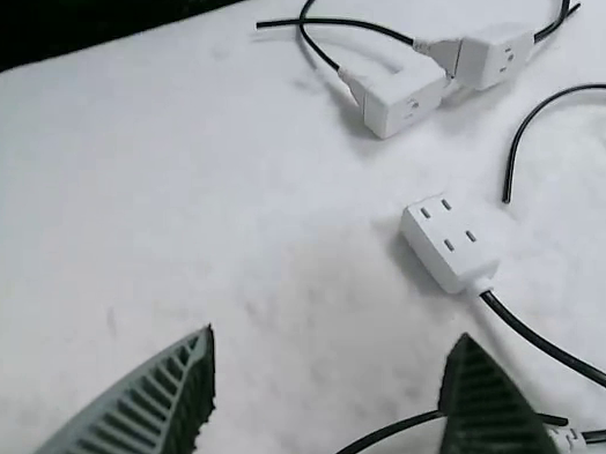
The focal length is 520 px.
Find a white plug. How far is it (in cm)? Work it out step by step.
Position in the image: (450, 246)
Endpoints: (418, 202), (482, 291)
Size in pixels = √((482 − 418)² + (291 − 202)²) = 110 px
Real size ≈ 4.9 cm
Distance from the camera = focal length × real size / size in pixels = 520 × 4.9 / 110 = 23.2 cm
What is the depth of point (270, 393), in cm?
22.8
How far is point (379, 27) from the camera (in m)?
0.315
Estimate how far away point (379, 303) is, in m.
0.240
